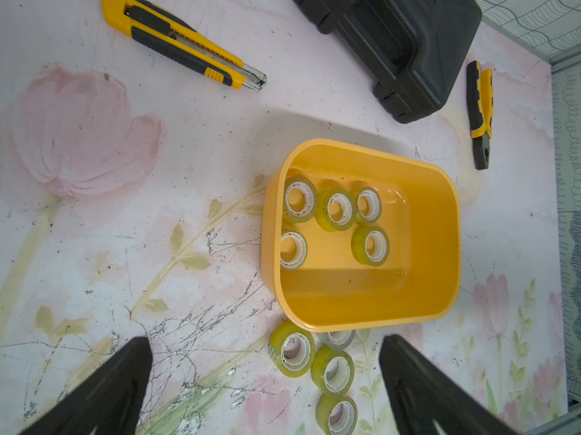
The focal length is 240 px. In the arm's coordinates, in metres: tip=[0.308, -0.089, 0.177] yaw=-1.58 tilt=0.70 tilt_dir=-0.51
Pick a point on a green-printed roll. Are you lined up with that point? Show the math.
Green-printed roll: at (288, 334)
Spot straight below the gripper: (206, 287)
Gap right in the picture ~ 0.082 m
Gap up in the picture ~ -0.047 m
Picture right, in the arm's axes = (cos(yaw), sin(yaw)) = (cos(-1.58), sin(-1.58)) = (-0.009, -1.000)
Picture up, in the arm's axes = (-sin(yaw), cos(yaw)) = (1.000, -0.009)
Move = gap right * picture right + gap up * picture up = 0.082 * (-0.009, -1.000) + (-0.047) * (1.000, -0.009) = (-0.048, -0.082) m
New position = tip + move = (0.308, -0.089) + (-0.048, -0.082) = (0.260, -0.171) m
Distance to move = sqrt((-0.048)**2 + (-0.082)**2) = 0.095 m
Lined up (within 0.02 m)? 0.095 >= 0.02, so no
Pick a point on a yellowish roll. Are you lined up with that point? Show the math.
Yellowish roll: at (349, 415)
Spot straight below the gripper: (206, 287)
Gap right in the picture ~ 0.160 m
Gap up in the picture ~ -0.140 m
Picture right, in the arm's axes = (cos(yaw), sin(yaw)) = (cos(-1.58), sin(-1.58)) = (-0.009, -1.000)
Picture up, in the arm's axes = (-sin(yaw), cos(yaw)) = (1.000, -0.009)
Move = gap right * picture right + gap up * picture up = 0.160 * (-0.009, -1.000) + (-0.140) * (1.000, -0.009) = (-0.141, -0.159) m
New position = tip + move = (0.308, -0.089) + (-0.141, -0.159) = (0.167, -0.248) m
Distance to move = sqrt((-0.141)**2 + (-0.159)**2) = 0.213 m
Lined up (within 0.02 m)? 0.213 >= 0.02, so no
